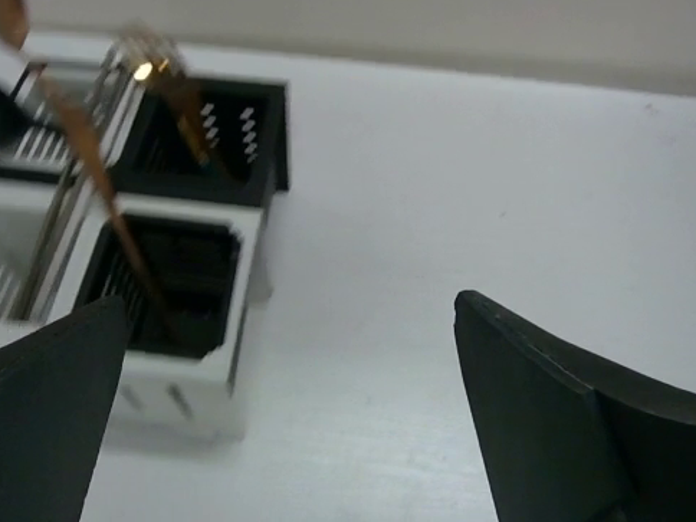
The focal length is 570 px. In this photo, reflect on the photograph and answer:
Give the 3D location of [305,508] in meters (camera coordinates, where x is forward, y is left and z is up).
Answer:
(0.384, 0.029, -0.164)

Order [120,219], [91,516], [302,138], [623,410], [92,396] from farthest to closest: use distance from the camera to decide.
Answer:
[302,138] → [91,516] → [120,219] → [92,396] → [623,410]

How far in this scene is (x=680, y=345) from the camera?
0.46 meters

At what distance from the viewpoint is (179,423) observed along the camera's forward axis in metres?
0.38

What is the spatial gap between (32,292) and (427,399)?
0.28 m

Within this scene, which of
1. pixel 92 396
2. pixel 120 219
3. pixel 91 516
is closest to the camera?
pixel 92 396

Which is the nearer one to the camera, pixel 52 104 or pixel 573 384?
pixel 573 384

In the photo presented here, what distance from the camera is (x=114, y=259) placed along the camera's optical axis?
13.11 inches

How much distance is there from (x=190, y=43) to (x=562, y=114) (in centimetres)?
38.9

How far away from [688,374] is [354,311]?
0.26 meters

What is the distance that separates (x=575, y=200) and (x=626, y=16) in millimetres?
183

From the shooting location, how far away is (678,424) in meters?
0.07

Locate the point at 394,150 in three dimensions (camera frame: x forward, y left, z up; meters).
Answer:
(0.532, -0.043, 0.104)

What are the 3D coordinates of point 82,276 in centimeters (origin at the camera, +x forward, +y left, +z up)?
(30.8, 14.8, -0.9)

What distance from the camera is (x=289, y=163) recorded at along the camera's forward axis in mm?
469

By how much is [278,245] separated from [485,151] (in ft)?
0.71

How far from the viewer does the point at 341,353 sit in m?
0.44

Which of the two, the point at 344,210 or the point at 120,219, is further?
the point at 344,210

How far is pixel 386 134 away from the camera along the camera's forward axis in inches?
21.25

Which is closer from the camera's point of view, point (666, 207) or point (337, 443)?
point (337, 443)

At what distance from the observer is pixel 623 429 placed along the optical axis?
73 millimetres

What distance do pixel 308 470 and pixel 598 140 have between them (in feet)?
1.33

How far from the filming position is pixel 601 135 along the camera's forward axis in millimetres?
556
